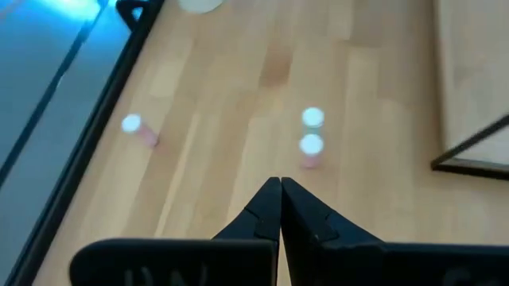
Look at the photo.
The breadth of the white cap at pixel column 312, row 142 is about 3 centimetres.
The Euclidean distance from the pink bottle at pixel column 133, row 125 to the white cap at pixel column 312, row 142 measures 24 centimetres.
